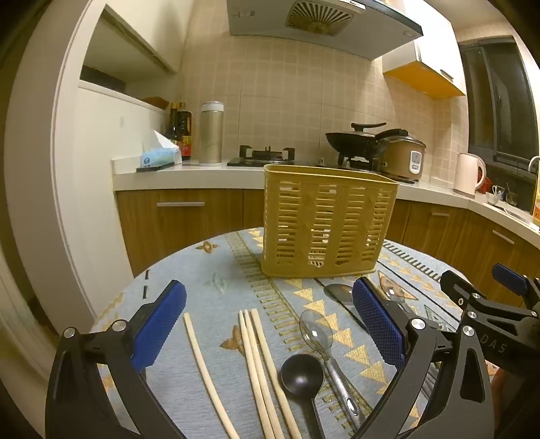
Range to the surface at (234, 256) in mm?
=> approx. 332 millimeters
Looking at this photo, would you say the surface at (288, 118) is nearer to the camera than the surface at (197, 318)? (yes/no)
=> no
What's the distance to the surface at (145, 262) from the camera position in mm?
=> approx. 589 millimeters
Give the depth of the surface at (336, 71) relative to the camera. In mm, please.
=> approx. 930 millimeters
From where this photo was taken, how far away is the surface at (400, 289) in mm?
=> approx. 253 millimeters
